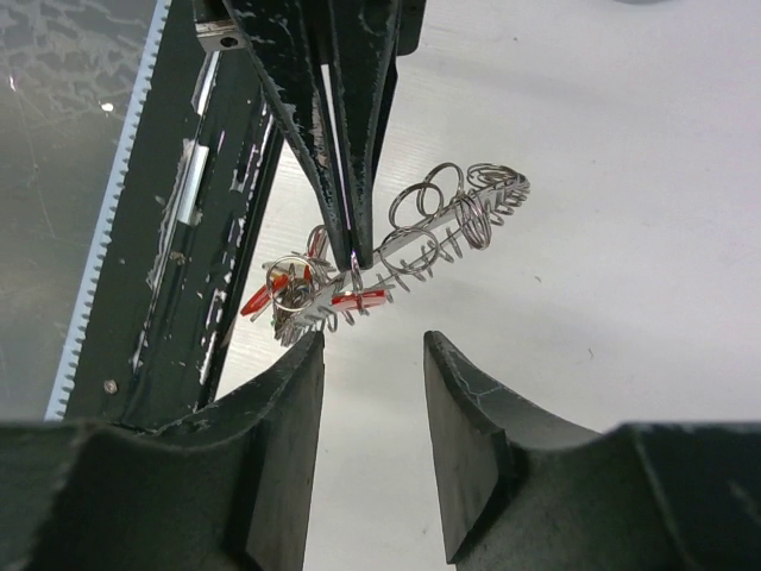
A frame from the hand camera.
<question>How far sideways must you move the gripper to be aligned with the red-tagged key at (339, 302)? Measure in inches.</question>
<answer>0.6 in left</answer>
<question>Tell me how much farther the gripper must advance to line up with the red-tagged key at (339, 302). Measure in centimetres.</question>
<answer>3.5 cm</answer>
